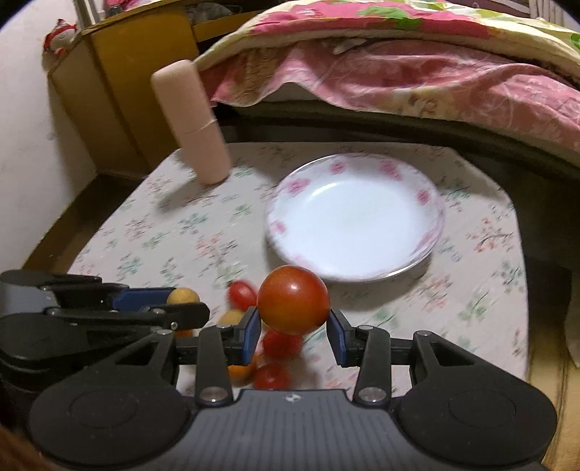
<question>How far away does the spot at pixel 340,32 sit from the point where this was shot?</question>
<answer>0.234 metres.</answer>
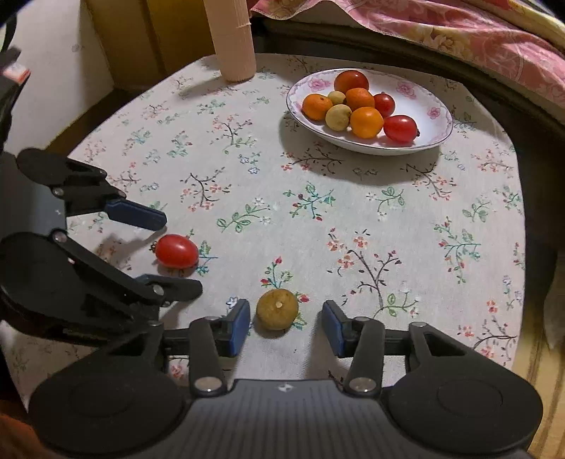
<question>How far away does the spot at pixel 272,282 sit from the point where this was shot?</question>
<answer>0.178 metres.</answer>
